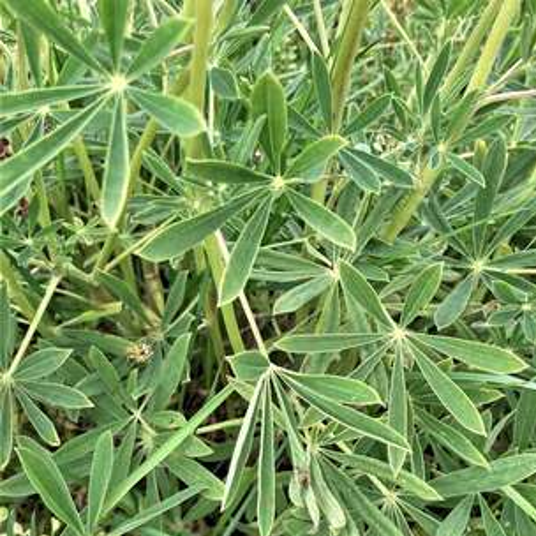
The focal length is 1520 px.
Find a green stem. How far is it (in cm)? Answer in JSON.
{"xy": [34, 323], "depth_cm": 47.3}
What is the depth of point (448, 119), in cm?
46.5
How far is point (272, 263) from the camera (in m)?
0.46
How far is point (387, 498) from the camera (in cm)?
48.1
